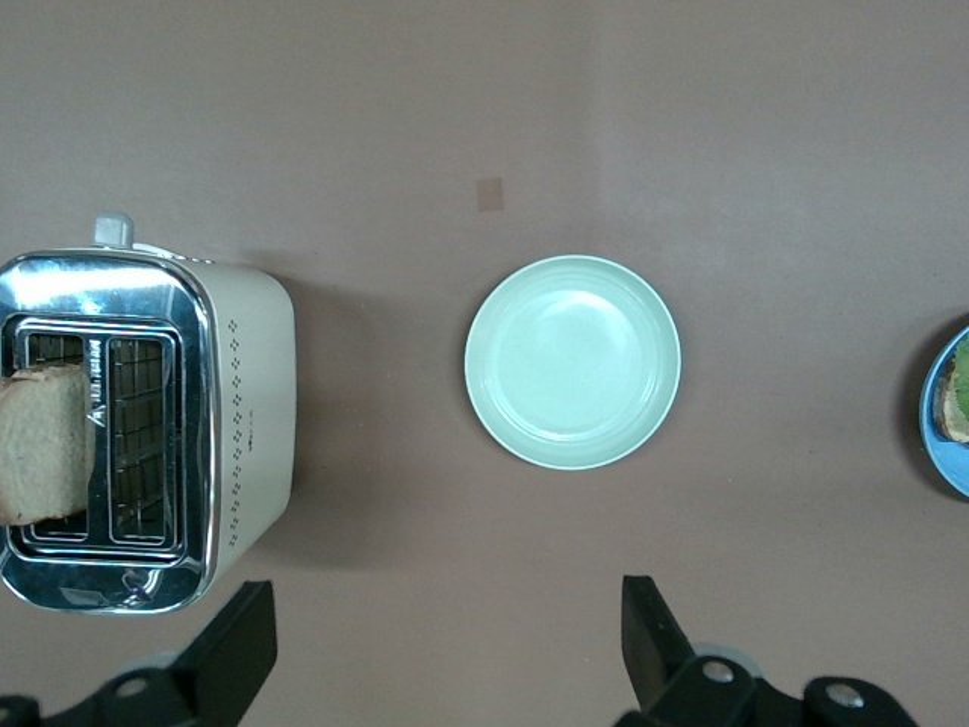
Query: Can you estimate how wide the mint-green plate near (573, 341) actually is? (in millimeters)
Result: 199 millimeters.
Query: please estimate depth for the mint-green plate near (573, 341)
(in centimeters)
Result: 55.3 centimeters.
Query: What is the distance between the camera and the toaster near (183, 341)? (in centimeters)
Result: 37.8 centimeters.
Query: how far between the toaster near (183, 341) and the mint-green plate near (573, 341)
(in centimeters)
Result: 32.7 centimeters.
